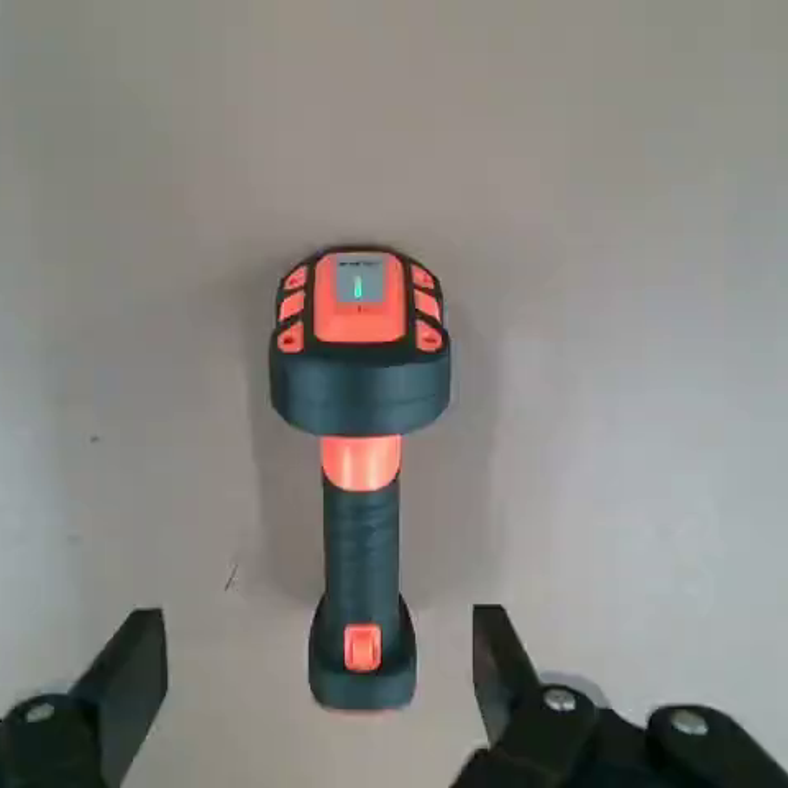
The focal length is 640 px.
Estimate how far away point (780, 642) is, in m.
0.335
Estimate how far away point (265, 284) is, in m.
0.299
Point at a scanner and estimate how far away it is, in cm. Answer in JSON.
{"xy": [358, 475], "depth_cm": 23.9}
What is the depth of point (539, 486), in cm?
31.8
